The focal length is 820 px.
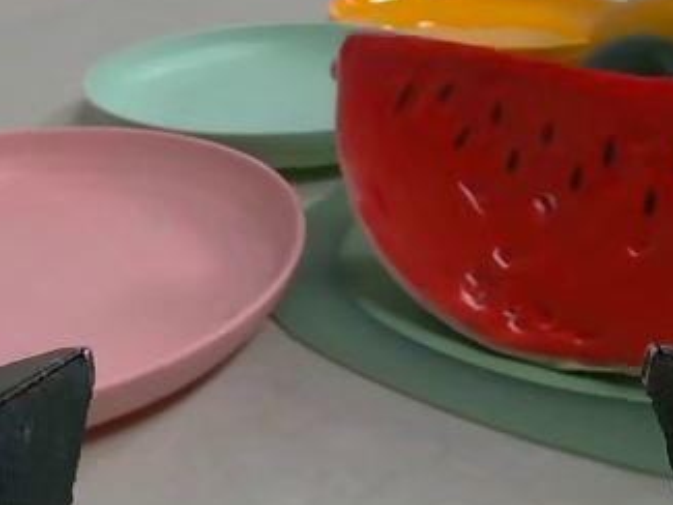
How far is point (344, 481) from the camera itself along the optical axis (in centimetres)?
19.4

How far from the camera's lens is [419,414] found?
0.216 metres

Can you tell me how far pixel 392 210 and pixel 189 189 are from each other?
0.350ft

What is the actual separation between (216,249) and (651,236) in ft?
0.468

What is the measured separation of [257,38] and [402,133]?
26.6 cm

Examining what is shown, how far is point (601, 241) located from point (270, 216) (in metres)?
0.111

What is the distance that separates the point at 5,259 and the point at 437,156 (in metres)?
0.154

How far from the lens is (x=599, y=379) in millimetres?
220

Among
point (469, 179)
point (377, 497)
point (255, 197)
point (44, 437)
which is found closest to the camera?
point (44, 437)

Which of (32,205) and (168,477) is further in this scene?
(32,205)

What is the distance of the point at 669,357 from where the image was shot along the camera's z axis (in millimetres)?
100

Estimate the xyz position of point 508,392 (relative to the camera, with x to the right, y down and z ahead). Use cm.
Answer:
(4.6, 3.8, 22.2)

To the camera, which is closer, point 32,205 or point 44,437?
point 44,437

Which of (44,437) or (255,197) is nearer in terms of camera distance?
(44,437)

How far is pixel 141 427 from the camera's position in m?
0.209

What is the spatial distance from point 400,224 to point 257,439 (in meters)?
0.071

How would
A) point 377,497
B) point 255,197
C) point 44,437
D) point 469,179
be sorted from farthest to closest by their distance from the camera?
point 255,197 → point 469,179 → point 377,497 → point 44,437

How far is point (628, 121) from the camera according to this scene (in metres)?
0.203

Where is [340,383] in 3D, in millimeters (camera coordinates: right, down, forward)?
(1, 37, 227)

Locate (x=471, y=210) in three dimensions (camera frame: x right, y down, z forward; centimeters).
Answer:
(3.6, -1.1, 22.1)

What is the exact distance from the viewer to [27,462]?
7.9cm

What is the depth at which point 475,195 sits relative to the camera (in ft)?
0.725

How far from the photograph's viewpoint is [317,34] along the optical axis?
0.476 m
